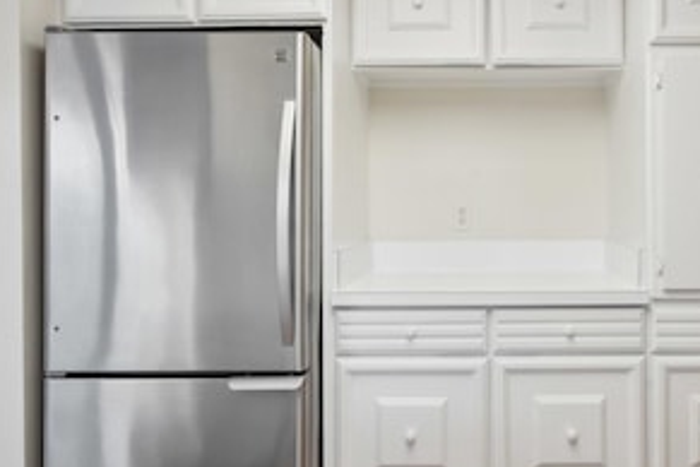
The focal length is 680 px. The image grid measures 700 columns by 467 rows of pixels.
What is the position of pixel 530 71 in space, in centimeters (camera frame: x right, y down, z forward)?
(65, -59, 236)

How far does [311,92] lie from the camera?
213 centimetres

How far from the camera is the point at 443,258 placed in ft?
8.94

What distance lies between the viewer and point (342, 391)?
2252 mm

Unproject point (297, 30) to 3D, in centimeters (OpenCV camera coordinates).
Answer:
(-15, -66, 225)

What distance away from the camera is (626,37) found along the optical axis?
224 centimetres

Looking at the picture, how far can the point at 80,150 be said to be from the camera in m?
2.17

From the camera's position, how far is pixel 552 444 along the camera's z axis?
2130mm

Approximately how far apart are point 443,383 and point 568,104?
1222 millimetres

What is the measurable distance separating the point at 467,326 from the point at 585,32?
111cm

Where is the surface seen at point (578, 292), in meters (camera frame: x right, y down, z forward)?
(0.74, 0.19, 2.10)

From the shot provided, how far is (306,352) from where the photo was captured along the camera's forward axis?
7.03ft

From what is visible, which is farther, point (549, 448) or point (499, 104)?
point (499, 104)

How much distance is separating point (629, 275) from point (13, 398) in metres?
1.94

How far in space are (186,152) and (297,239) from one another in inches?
16.0

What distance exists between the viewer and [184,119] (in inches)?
82.8

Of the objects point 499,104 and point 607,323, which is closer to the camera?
point 607,323

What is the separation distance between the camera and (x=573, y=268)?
2614 millimetres

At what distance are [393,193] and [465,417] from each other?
971 mm

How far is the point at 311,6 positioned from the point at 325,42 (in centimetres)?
12

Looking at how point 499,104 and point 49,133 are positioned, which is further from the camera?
point 499,104
